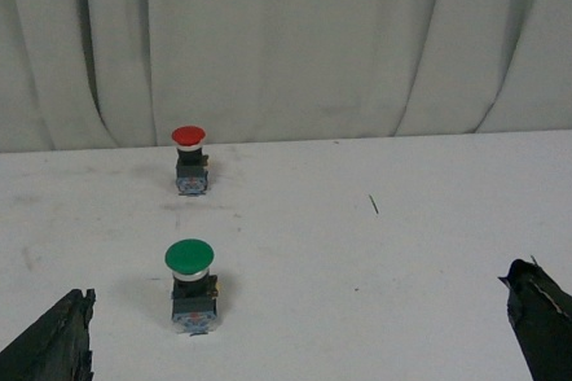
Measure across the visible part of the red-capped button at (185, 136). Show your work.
Physical size ≈ 3.6 cm
Endpoints: (172, 136), (205, 136)
Apparent size = 205 - 172 = 33 px
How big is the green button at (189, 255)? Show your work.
Physical size ≈ 3.5 cm
Endpoints: (168, 265), (210, 247)
Apparent size = √((210 - 168)² + (265 - 247)²) = 46 px
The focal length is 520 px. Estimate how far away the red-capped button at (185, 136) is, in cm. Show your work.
Distance from the camera = focal length · physical size / apparent size = 520 · 3.6 / 33 = 56.7 cm
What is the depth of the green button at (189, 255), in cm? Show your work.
Distance from the camera = focal length · physical size / apparent size = 520 · 3.5 / 46 = 39.6 cm
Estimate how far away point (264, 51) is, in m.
0.630
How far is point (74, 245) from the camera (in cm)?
53.2
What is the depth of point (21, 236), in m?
0.548
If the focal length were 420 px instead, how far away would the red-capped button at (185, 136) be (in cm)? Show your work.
Distance from the camera = focal length · physical size / apparent size = 420 · 3.6 / 33 = 45.8 cm
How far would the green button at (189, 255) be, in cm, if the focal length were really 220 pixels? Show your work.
Distance from the camera = focal length · physical size / apparent size = 220 · 3.5 / 46 = 16.7 cm
